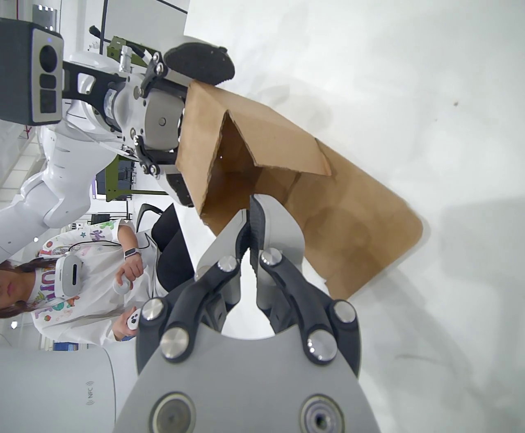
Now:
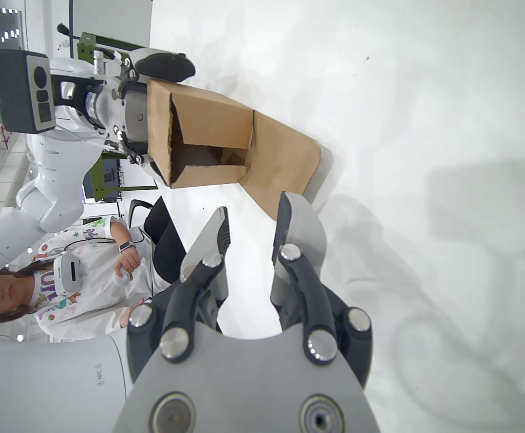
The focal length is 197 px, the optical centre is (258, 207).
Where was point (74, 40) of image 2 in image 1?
[105, 43]
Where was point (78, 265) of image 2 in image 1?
[81, 267]
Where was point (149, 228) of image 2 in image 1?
[156, 234]
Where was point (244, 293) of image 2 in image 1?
[258, 331]
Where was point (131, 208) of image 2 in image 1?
[141, 212]
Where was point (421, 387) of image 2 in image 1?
out of view
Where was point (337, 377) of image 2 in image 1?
on the gripper
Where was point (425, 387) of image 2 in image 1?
out of view
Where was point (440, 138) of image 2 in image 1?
out of view
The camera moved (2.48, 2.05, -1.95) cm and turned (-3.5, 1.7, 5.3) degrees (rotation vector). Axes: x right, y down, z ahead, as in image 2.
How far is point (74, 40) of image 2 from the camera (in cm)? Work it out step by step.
Same point in image 1: (105, 43)
Lens distortion: too large to triangulate
Depth by eye ≈ 106.6 cm
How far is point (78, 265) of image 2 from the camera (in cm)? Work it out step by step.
Same point in image 1: (81, 267)
Lens distortion: too large to triangulate
Depth by eye ≈ 73.7 cm
